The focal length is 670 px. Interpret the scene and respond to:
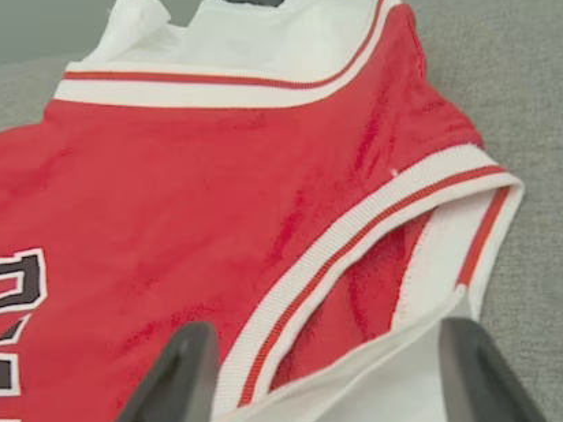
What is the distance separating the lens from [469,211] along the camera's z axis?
0.183 metres

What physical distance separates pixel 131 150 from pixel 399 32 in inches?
4.01

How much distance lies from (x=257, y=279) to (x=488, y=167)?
7.1 cm

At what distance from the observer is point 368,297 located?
17.7cm

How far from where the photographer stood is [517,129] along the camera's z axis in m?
0.198

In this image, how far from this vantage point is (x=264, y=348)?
0.168m

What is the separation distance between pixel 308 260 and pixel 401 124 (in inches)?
2.13

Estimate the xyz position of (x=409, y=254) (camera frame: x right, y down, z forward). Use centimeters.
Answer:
(3.4, 1.2, 18.0)

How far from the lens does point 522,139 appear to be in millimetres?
194

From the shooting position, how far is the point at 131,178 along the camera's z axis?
0.783 ft

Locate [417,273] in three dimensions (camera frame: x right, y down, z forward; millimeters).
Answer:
(36, 17, 175)

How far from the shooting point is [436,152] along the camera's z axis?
0.195m

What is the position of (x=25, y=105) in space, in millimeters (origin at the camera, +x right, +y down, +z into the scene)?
(-112, -45, 304)

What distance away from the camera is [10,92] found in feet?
1.039

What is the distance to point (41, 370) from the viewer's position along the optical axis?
0.642ft

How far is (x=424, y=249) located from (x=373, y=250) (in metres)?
0.014
